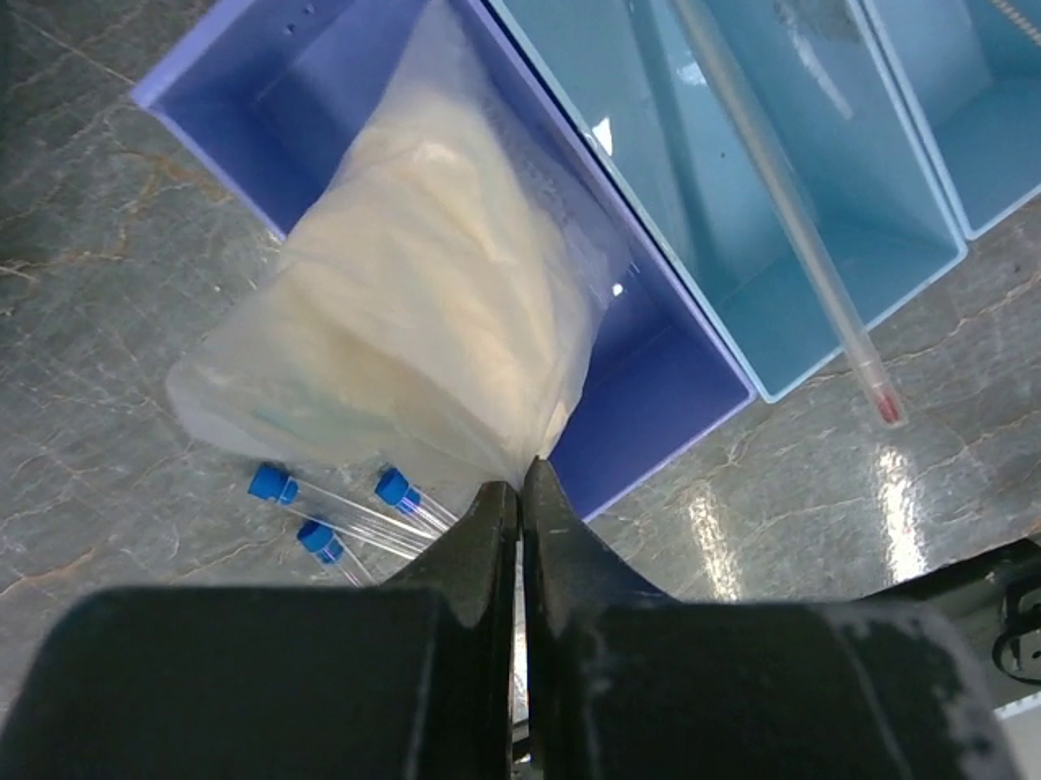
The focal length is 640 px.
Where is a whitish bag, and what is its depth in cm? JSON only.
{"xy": [420, 332], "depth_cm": 13.4}
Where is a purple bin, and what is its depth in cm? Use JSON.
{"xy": [272, 85], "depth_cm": 20.3}
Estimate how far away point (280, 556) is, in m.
0.280
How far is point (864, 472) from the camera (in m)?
0.309
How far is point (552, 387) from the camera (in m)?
0.142
